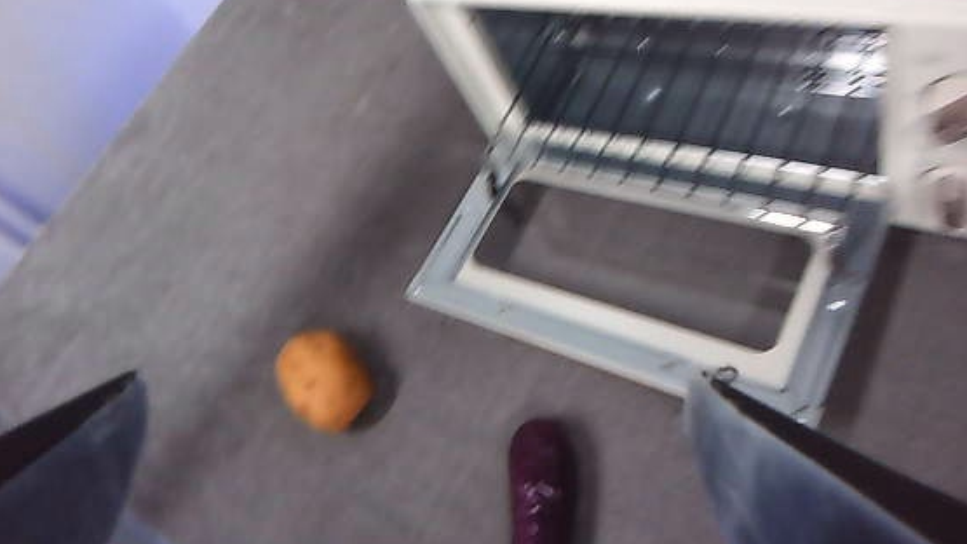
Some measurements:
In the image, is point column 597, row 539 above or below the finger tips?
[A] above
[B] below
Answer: B
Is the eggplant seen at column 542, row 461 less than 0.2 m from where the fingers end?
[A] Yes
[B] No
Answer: B
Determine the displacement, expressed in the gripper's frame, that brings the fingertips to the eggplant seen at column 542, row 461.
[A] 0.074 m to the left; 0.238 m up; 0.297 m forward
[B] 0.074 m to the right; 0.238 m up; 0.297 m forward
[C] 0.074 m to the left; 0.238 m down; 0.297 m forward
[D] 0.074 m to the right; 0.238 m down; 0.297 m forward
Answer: D
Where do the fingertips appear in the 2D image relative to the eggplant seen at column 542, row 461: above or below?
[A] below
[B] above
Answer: B
